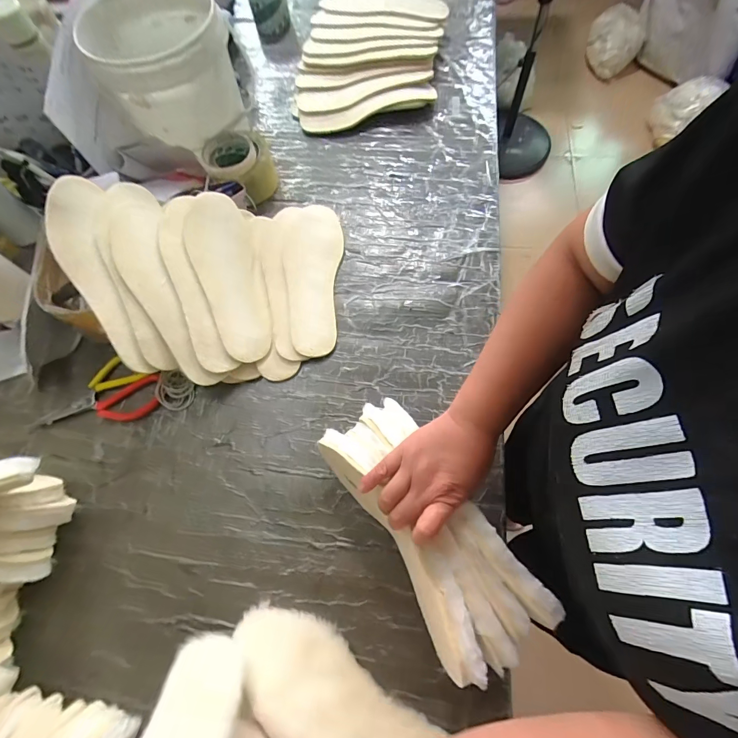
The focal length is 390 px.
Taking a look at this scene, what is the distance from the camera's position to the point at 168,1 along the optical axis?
0.58m

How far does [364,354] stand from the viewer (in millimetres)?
557

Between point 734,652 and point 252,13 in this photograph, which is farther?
point 252,13

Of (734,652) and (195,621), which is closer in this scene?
(734,652)

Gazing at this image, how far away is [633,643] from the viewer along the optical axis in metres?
0.22

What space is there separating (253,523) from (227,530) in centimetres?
3.4

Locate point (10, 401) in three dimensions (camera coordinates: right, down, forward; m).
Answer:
(-0.515, 0.046, 0.556)

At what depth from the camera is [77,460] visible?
1.715 feet

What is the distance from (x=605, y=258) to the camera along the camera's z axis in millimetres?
312

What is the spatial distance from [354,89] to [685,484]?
2.617 feet

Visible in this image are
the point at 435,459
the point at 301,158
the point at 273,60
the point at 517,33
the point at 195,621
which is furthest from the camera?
the point at 517,33

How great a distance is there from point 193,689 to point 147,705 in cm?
13.3

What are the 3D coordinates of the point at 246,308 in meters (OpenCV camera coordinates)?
(-0.178, -0.087, 0.560)

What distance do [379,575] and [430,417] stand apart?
200 millimetres

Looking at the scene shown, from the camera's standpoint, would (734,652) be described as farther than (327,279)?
No

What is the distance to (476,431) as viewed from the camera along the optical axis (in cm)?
37.3

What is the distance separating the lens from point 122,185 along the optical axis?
535 millimetres

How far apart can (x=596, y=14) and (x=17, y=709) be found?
2.68m

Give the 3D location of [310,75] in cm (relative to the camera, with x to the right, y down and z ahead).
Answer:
(-10.9, -55.3, 73.0)

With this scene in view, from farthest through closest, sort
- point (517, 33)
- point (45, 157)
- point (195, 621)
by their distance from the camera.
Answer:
1. point (517, 33)
2. point (45, 157)
3. point (195, 621)

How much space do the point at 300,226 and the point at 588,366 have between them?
0.50 m

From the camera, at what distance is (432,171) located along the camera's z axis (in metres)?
0.68

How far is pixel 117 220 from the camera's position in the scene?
50.5 cm
